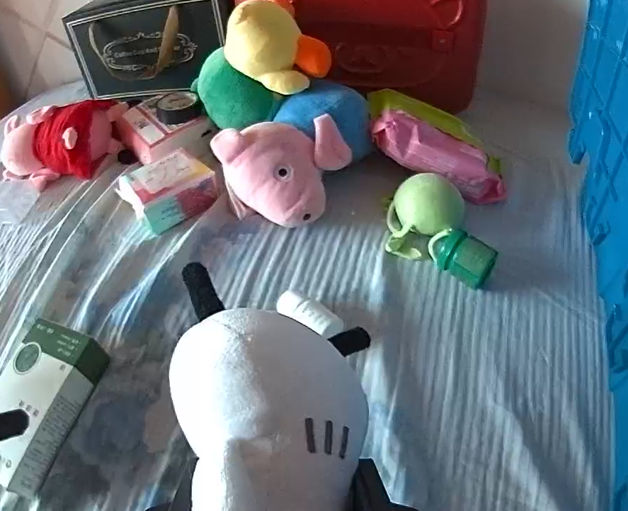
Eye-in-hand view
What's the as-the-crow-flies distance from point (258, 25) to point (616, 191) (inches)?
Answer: 14 in.
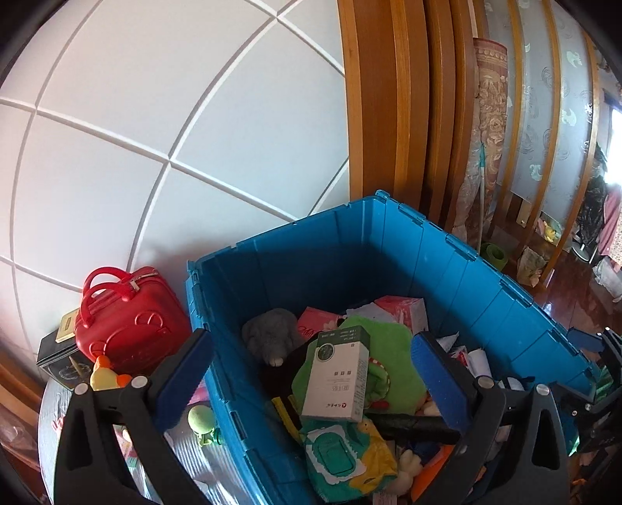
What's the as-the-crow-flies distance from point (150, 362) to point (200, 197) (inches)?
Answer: 17 in.
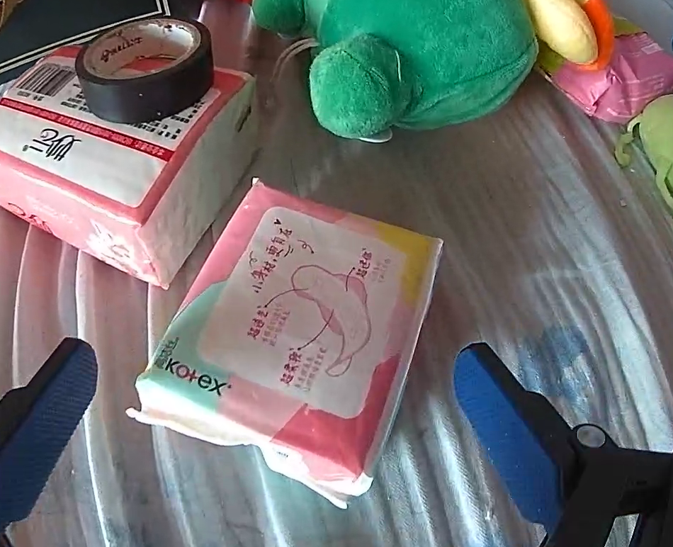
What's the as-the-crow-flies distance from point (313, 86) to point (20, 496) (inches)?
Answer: 6 in.
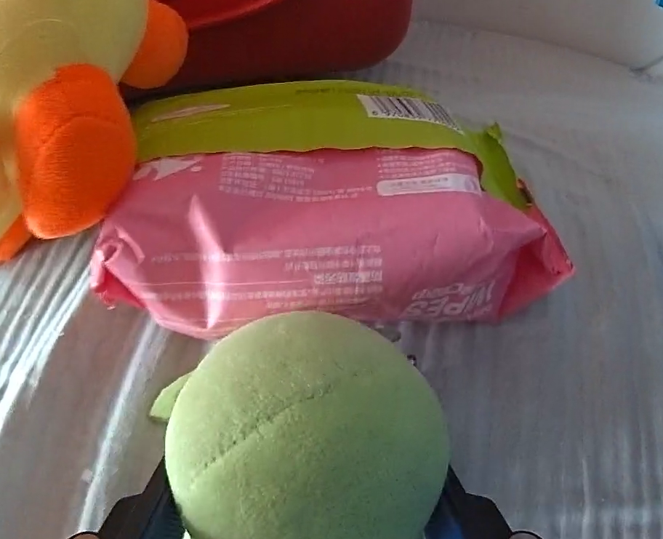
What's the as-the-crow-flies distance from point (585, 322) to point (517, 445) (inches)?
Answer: 2 in.
